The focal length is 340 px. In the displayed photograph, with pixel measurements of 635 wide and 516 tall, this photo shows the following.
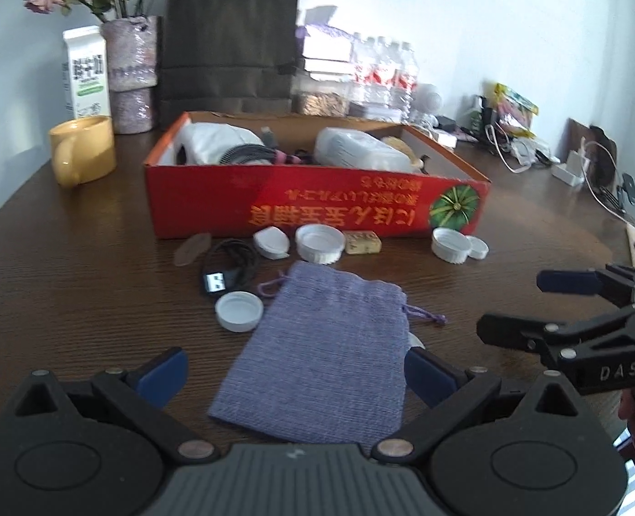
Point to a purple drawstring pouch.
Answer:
(322, 353)

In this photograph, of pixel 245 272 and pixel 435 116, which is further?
pixel 435 116

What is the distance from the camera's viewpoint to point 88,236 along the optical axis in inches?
10.93

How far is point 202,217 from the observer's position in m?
0.28

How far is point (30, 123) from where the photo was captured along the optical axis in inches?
21.69

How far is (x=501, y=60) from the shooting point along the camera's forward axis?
77.1 cm

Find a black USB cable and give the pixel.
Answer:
[231, 264]

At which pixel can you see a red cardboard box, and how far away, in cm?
[299, 199], 28.4 cm

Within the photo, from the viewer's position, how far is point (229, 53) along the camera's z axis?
54.4 cm

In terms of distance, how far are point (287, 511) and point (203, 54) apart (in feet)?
2.23

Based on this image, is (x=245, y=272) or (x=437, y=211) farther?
(x=437, y=211)

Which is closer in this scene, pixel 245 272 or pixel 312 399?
pixel 312 399

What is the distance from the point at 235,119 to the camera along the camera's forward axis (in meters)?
0.44

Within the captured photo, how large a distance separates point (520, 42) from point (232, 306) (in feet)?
3.62

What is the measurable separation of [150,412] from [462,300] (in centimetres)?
25.7

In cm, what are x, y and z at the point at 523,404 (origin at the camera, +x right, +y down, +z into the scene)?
(5.4, 3.7, 7.0)

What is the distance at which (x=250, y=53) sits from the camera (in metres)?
0.55

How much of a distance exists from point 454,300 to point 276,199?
0.17m

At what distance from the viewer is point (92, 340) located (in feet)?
0.61

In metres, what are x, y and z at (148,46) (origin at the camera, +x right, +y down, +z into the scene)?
(-0.306, -0.398, 0.486)
